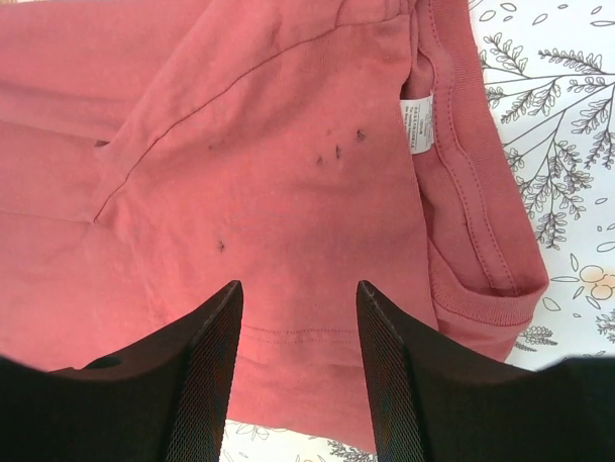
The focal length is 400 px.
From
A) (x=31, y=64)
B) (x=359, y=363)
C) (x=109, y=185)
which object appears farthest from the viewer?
(x=31, y=64)

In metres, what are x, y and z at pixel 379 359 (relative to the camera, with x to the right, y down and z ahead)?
(0.019, 0.033, 0.102)

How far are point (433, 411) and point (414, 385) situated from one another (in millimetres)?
11

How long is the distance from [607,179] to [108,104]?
27.7cm

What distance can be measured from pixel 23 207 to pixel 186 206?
16.1 cm

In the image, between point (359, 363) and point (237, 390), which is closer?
point (359, 363)

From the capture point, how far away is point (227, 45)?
0.193 m

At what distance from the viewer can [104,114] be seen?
0.248 m

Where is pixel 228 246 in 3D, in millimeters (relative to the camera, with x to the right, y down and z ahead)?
(-46, 9, 233)

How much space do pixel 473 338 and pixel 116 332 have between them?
0.241 m

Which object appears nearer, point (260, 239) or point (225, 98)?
point (225, 98)

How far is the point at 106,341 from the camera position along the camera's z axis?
0.293 meters

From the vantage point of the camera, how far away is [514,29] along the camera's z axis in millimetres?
177

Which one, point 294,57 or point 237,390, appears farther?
point 237,390

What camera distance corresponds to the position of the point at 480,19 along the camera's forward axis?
18.0 centimetres

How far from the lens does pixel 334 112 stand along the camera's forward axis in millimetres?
194

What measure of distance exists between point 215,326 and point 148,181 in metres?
0.162

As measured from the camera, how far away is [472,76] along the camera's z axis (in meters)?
0.184

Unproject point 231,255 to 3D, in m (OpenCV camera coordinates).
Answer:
(-0.045, 0.014, 0.234)

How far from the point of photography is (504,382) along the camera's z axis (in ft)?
0.139

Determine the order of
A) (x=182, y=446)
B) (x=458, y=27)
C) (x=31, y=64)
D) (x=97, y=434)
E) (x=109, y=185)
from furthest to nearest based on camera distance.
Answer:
1. (x=31, y=64)
2. (x=109, y=185)
3. (x=458, y=27)
4. (x=182, y=446)
5. (x=97, y=434)

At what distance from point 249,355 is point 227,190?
0.101m

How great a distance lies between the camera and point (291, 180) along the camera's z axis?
0.699 ft
